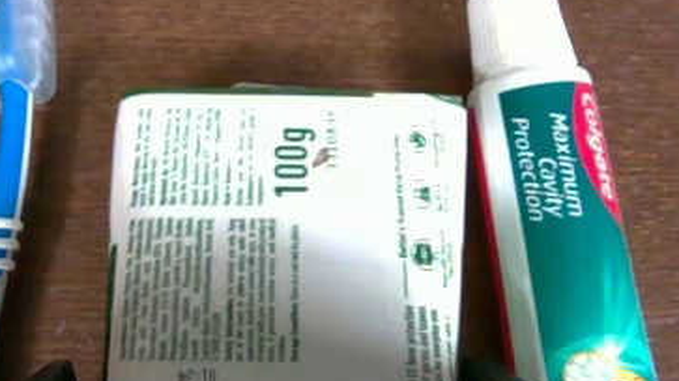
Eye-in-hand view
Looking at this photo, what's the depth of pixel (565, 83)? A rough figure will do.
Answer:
about 108 mm
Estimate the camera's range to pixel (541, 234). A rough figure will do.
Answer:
about 103 mm
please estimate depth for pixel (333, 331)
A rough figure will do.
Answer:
about 81 mm
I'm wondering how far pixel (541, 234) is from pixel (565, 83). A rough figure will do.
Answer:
about 26 mm
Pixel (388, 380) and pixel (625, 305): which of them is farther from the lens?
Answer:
pixel (625, 305)
